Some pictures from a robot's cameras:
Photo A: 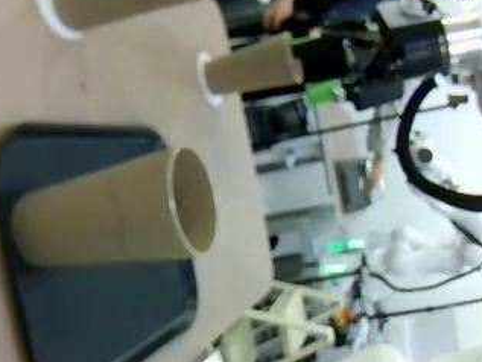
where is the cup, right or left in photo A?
left

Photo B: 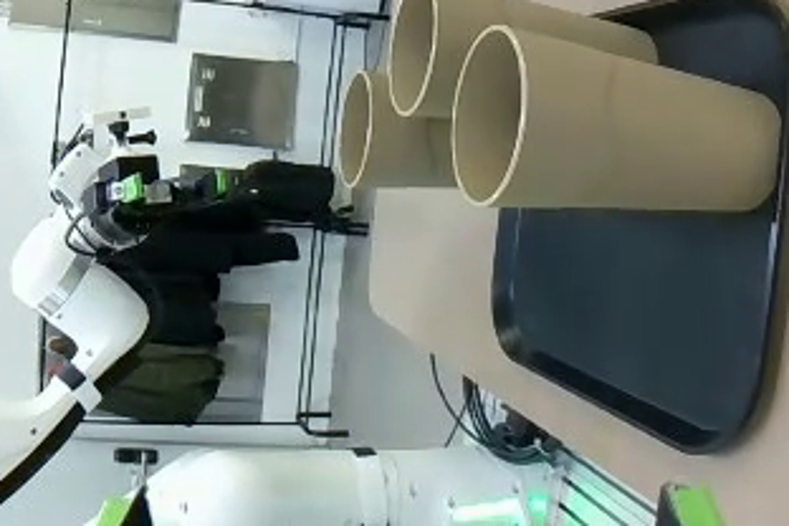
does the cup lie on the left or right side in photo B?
right

